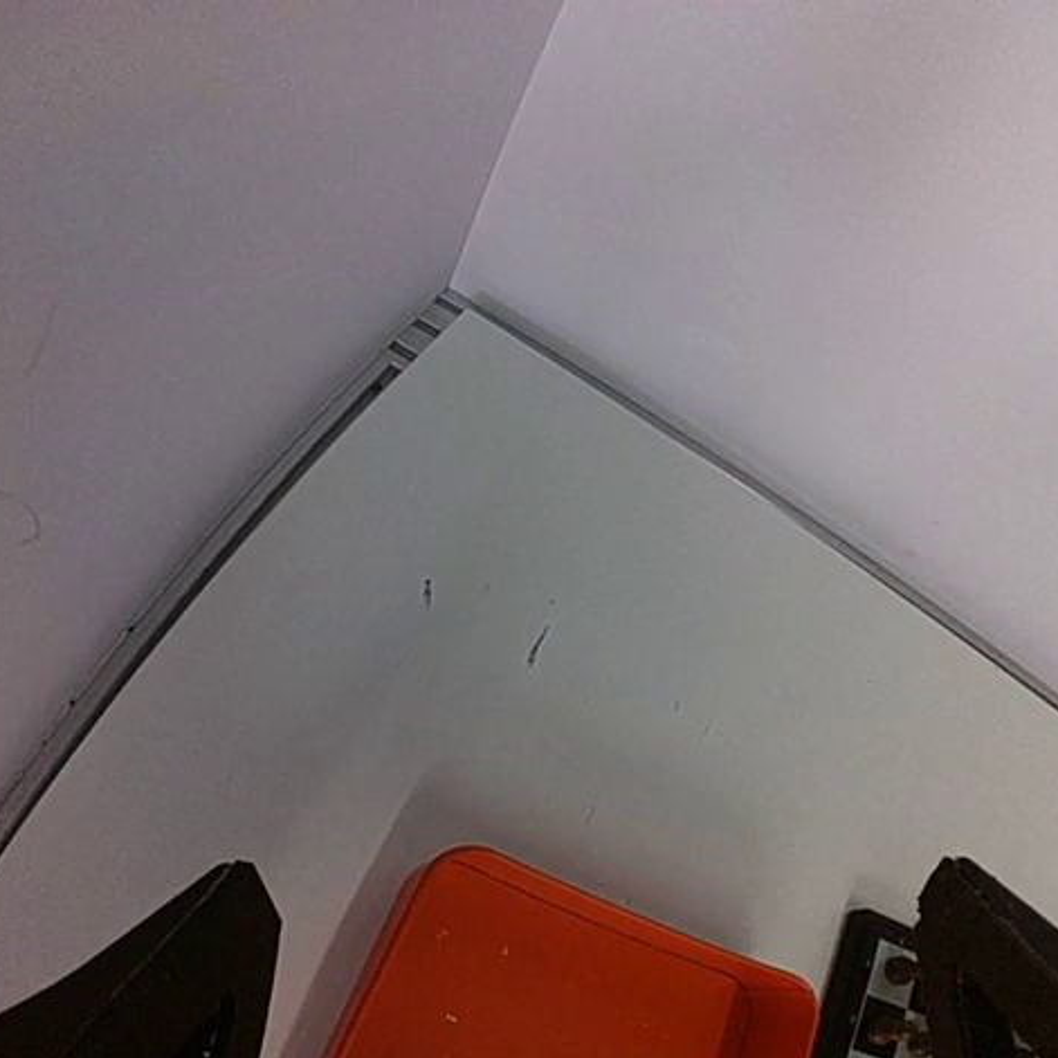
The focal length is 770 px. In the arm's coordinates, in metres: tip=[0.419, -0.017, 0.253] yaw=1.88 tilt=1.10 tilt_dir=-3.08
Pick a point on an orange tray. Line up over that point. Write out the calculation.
Orange tray: at (504, 971)
Going straight down, the gripper lands at: (346, 955)
Error right in the image ~ 0.069 m
Error up in the image ~ -0.001 m
Image right, in the arm's axes = (cos(yaw), sin(yaw)) = (cos(1.88), sin(1.88)) = (-0.304, 0.953)
Image up, in the arm's axes = (-sin(yaw), cos(yaw)) = (-0.953, -0.304)
Move = error right * image right + error up * image up = 0.069 * (-0.304, 0.953) + (-0.001) * (-0.953, -0.304) = (-0.020, 0.066) m
New position = tip + move = (0.419, -0.017) + (-0.020, 0.066) = (0.399, 0.049) m
Length of the move = sqrt((-0.020)**2 + 0.066**2) = 0.069 m
Lined up before the move (within 0.02 m)? 0.069 >= 0.02, so no
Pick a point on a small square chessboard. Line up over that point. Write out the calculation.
Small square chessboard: at (868, 1000)
Going straight down, the gripper lands at: (346, 955)
Error right in the image ~ 0.262 m
Error up in the image ~ -0.025 m
Image right, in the arm's axes = (cos(yaw), sin(yaw)) = (cos(1.88), sin(1.88)) = (-0.304, 0.953)
Image up, in the arm's axes = (-sin(yaw), cos(yaw)) = (-0.953, -0.304)
Move = error right * image right + error up * image up = 0.262 * (-0.304, 0.953) + (-0.025) * (-0.953, -0.304) = (-0.056, 0.257) m
New position = tip + move = (0.419, -0.017) + (-0.056, 0.257) = (0.363, 0.240) m
Length of the move = sqrt((-0.056)**2 + 0.257**2) = 0.263 m
Lined up before the move (within 0.02 m)? 0.263 >= 0.02, so no
